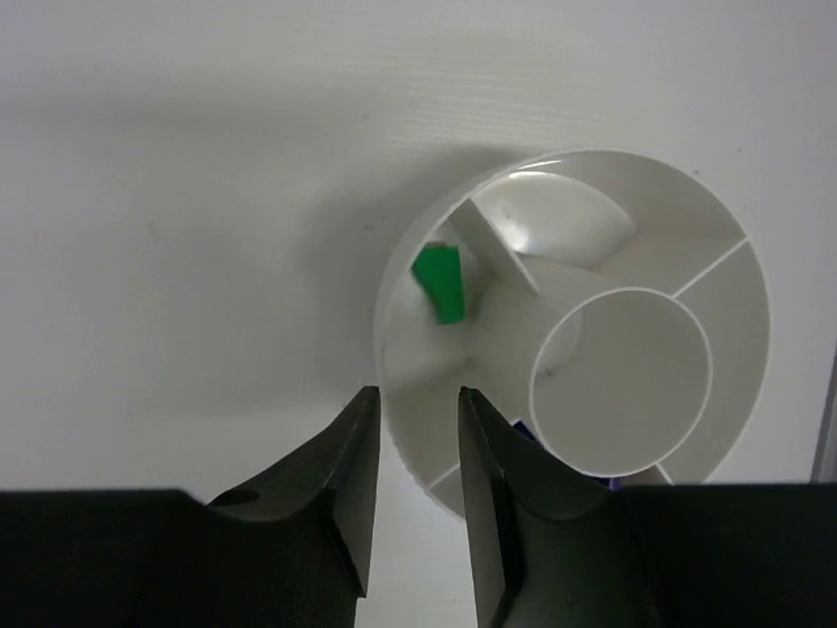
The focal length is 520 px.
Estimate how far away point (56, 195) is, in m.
0.229
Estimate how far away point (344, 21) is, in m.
0.233
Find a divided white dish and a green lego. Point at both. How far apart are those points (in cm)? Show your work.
Divided white dish: pixel (615, 157), depth ≈ 17.8 cm
Green lego: pixel (441, 283), depth ≈ 22.7 cm
Difference in the image plane ≈ 7.2 cm
Depth difference = 22.7 - 17.8 = 4.9 cm
Total distance = √(difference in the image plane² + depth difference²) = √(7.2² + 4.9²) = 8.7 cm
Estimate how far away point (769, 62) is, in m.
0.268
